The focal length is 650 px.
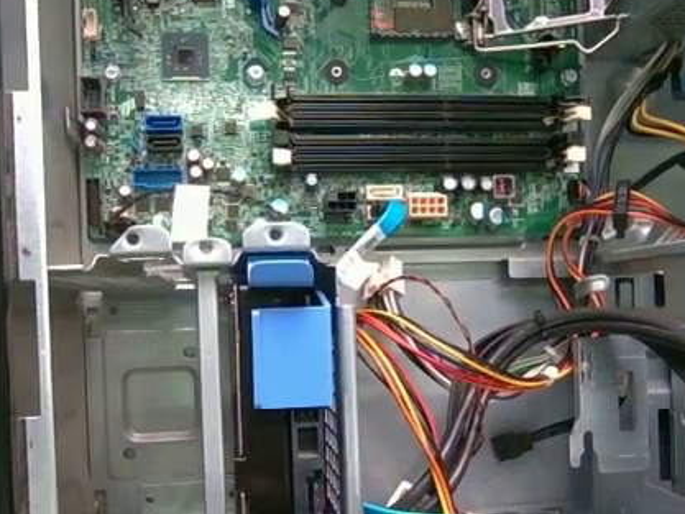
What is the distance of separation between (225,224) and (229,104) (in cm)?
5.7

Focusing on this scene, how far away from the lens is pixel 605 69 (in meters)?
0.355

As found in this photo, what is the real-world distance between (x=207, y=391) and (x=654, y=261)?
20.9 centimetres

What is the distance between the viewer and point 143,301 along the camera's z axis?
30.8 cm

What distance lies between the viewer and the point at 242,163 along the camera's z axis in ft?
1.009

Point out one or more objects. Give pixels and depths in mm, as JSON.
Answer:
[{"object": "disk", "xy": [308, 470], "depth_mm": 169}]

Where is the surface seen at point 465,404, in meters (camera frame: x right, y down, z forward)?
(0.052, 0.063, 0.274)

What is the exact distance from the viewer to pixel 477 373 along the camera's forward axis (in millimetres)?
275

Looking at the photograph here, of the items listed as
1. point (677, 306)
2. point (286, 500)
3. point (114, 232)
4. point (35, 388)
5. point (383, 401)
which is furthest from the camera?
point (383, 401)

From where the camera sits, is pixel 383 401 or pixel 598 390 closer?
pixel 598 390

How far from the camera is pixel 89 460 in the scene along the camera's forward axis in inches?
11.46

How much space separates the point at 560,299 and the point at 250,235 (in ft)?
0.674

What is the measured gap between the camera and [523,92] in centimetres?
33.5

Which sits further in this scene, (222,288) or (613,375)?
(613,375)

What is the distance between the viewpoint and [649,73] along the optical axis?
0.334 metres

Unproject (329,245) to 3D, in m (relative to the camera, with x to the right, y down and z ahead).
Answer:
(-0.007, -0.005, 0.318)

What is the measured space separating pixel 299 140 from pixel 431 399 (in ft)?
0.457

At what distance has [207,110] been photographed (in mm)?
307
